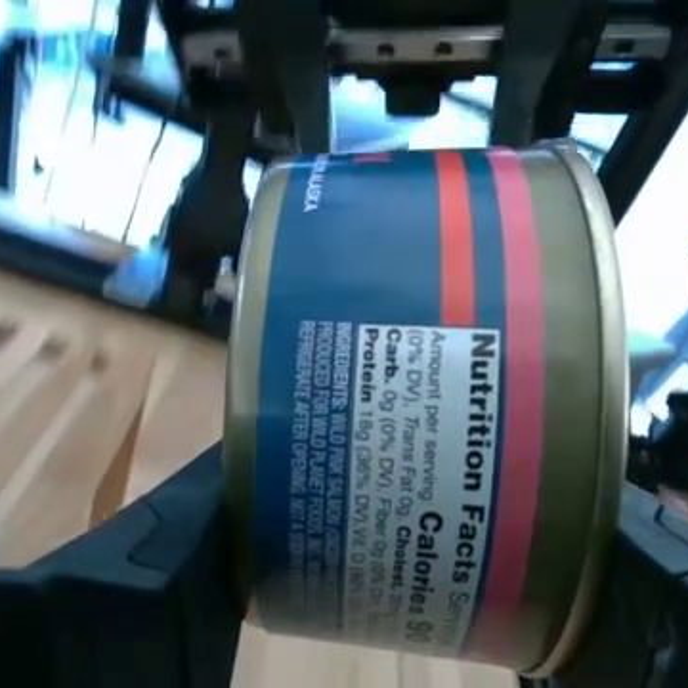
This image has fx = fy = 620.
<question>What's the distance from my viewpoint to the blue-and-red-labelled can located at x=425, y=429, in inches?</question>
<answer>About 2.7in from the camera.</answer>
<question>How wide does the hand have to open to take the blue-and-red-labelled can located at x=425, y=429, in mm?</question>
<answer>I'd put it at 44mm.</answer>
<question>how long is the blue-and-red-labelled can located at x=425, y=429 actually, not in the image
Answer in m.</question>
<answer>Approximately 0.067m.</answer>
